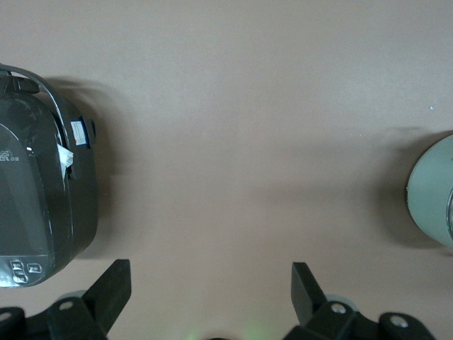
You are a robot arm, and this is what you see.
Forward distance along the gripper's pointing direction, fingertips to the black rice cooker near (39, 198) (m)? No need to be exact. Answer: Approx. 0.27m
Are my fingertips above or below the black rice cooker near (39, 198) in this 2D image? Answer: Below
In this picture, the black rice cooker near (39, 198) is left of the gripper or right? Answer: Left
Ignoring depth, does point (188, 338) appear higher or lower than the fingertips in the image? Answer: Lower
